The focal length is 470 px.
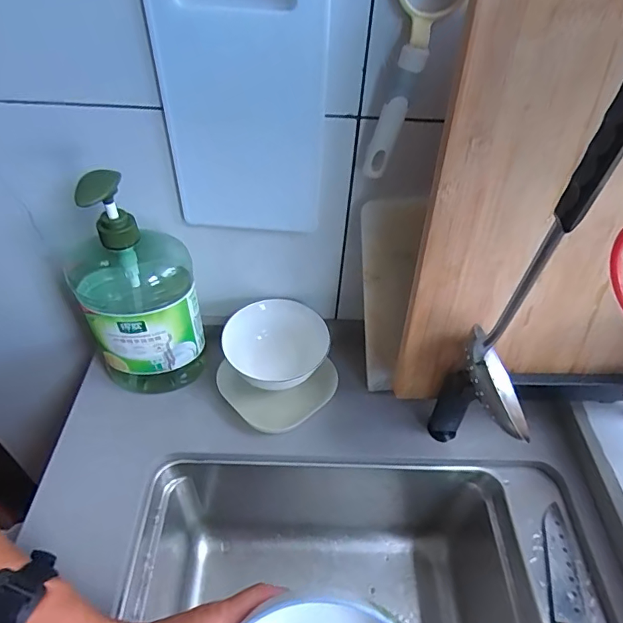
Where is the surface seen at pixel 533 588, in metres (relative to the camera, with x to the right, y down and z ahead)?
(0.218, 0.272, 0.462)

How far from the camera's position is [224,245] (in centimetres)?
57.4

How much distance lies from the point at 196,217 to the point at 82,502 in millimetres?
330

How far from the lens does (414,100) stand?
1.340 feet

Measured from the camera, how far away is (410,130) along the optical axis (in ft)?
1.428

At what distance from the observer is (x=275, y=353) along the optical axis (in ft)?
1.956

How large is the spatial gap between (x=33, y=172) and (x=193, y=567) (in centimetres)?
52.2

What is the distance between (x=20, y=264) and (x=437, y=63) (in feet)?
1.718

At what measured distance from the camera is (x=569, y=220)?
0.297m

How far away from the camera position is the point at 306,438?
0.540 m

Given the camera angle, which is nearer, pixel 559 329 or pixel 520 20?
pixel 520 20

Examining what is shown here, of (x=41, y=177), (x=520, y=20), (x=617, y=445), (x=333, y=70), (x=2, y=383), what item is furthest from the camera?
(x=2, y=383)

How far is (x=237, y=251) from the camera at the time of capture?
0.590 meters

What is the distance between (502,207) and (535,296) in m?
0.105

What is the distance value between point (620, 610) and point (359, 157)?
1.618ft

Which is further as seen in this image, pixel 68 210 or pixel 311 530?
pixel 311 530

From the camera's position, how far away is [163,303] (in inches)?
19.02

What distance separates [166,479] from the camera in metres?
0.533

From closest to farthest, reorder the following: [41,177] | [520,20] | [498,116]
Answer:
[520,20] → [498,116] → [41,177]

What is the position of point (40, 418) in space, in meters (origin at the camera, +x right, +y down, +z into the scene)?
(-0.473, 0.187, 0.820)

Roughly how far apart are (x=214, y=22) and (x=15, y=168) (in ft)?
0.826

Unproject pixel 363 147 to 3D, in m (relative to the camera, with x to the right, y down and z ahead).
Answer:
(0.051, -0.160, 0.459)
